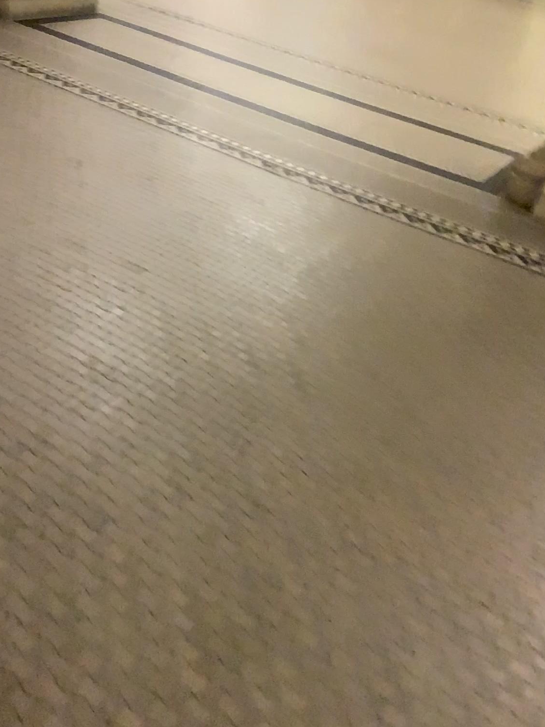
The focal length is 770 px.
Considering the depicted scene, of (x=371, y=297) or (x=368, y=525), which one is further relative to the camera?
(x=371, y=297)

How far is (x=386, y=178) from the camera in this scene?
3.51 meters

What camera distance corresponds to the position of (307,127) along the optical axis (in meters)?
3.92

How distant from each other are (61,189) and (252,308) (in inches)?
38.8

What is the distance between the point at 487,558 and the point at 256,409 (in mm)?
651

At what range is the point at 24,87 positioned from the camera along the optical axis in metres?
3.73

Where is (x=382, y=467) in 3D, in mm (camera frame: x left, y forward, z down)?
(-265, 1861, 249)

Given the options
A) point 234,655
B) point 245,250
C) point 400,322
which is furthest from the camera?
point 245,250

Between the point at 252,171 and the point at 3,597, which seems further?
the point at 252,171

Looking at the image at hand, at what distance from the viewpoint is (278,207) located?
9.95ft

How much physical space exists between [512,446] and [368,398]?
391 mm

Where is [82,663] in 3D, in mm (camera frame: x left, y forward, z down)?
(317, 1318, 499)

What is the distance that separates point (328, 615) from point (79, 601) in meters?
0.46

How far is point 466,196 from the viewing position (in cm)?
350

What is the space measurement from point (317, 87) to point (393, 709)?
3973 mm

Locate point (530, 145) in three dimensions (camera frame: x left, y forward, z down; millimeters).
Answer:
(-1493, 4364, -1256)

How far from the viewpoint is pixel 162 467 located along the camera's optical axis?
5.68 ft

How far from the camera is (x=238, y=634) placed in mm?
1418

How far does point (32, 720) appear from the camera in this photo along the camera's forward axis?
4.01ft

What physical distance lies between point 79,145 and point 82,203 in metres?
0.58

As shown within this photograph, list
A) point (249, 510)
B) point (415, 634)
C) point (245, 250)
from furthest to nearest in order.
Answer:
point (245, 250) > point (249, 510) > point (415, 634)

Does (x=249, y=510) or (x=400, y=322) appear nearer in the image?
(x=249, y=510)

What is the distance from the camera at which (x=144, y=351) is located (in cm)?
208
